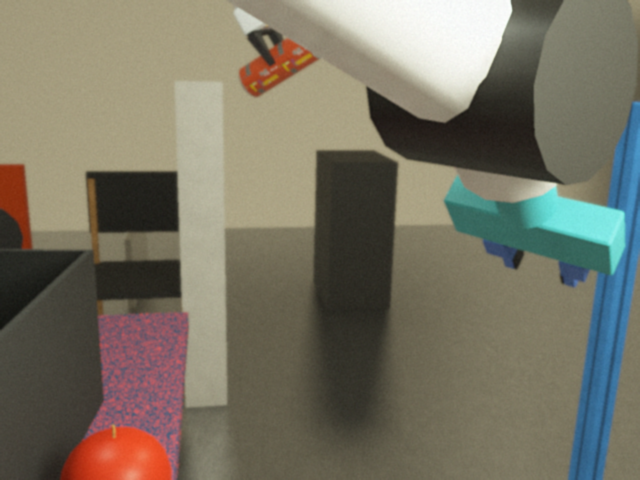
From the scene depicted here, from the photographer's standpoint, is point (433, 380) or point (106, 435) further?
point (433, 380)

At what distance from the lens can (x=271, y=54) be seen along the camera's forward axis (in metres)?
0.97

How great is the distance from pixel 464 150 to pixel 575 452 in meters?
1.72

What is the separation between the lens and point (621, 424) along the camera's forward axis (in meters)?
2.42

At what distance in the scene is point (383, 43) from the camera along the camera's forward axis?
30.6 centimetres

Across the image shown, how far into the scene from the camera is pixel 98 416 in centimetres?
65.7

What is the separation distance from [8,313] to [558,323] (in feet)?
10.47

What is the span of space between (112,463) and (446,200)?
33.0 cm

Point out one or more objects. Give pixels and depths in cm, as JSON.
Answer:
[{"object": "can", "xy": [283, 67], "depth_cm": 97.7}]

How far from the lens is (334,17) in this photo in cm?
29.1

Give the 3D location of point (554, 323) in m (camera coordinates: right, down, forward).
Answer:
(1.251, 0.446, 3.392)

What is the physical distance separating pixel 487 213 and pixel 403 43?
0.767 feet

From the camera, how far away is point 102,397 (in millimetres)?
683

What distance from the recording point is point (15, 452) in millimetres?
456

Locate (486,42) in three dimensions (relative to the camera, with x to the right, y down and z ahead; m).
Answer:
(0.085, -0.100, 0.323)

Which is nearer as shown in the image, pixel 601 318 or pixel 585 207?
pixel 585 207

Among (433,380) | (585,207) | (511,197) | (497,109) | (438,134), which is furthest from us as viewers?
(433,380)

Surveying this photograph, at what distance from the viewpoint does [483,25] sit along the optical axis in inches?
12.53
